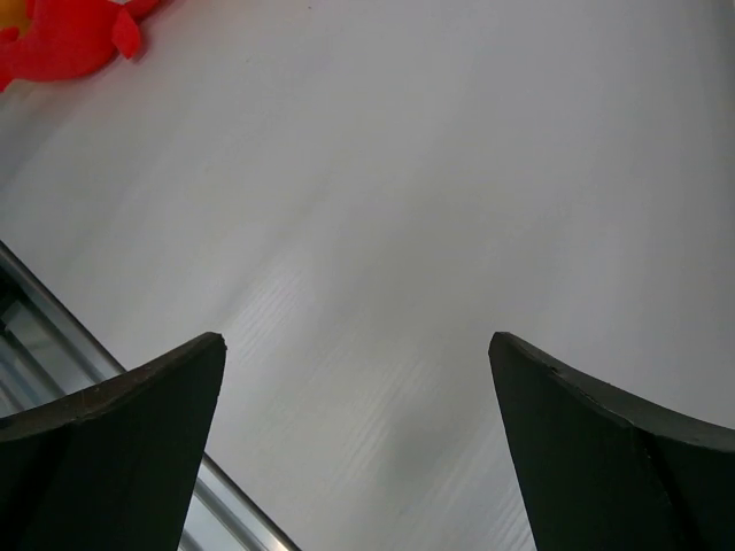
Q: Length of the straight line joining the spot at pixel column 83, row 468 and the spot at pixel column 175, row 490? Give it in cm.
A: 4.1 centimetres
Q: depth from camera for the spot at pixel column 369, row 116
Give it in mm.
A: 367 millimetres
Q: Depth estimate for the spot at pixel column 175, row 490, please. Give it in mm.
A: 110 millimetres
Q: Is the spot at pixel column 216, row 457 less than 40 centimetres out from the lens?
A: yes
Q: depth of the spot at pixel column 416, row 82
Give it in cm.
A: 36.7 centimetres
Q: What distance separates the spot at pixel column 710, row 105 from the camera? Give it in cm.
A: 31.0 centimetres
